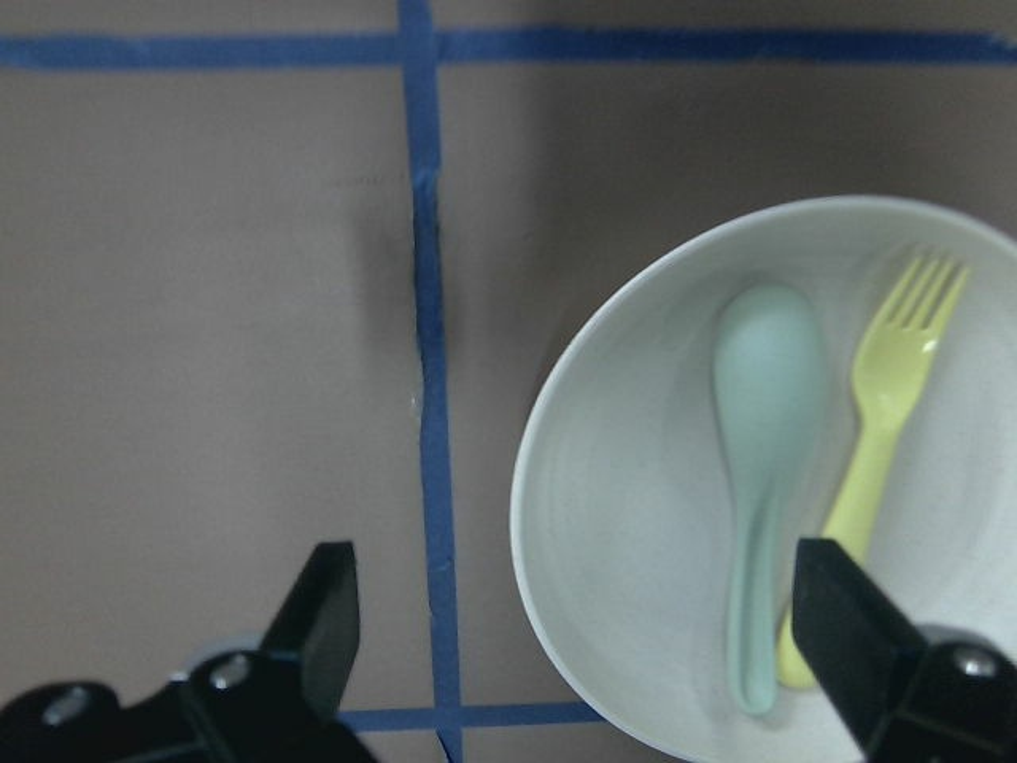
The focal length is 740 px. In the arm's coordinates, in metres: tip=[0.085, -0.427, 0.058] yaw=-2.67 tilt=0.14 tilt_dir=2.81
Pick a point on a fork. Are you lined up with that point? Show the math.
Fork: pixel (895, 356)
Where the gripper would land: (540, 434)
Offset right in the image ~ 0.117 m
Offset up in the image ~ 0.017 m
Image right, in the arm's axes = (cos(yaw), sin(yaw)) = (cos(-2.67), sin(-2.67)) = (-0.891, -0.454)
Image up, in the arm's axes = (-sin(yaw), cos(yaw)) = (0.454, -0.891)
Move = offset right * image right + offset up * image up = 0.117 * (-0.891, -0.454) + 0.017 * (0.454, -0.891) = (-0.097, -0.068) m
Goal = tip + move = (0.085, -0.427) + (-0.097, -0.068) = (-0.012, -0.495) m
Length of the move = sqrt((-0.097)**2 + (-0.068)**2) = 0.118 m
Lined up (within 0.02 m)? 0.118 >= 0.02, so no
